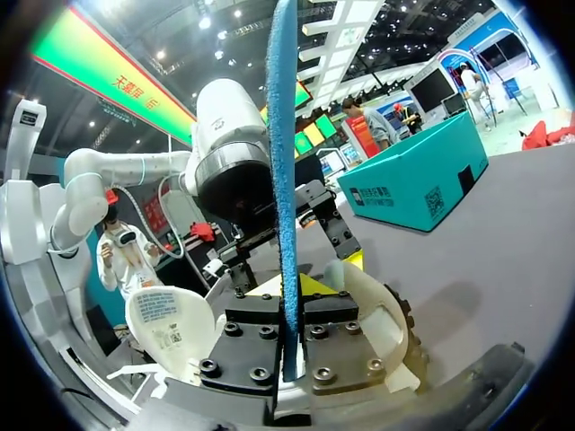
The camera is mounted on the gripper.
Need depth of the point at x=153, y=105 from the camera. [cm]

~407.7 cm.

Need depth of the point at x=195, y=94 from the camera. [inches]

~197.7 in.

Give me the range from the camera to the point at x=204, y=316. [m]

~0.117 m.

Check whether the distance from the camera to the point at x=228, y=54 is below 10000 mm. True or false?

True.

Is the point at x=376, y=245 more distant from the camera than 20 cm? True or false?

True.

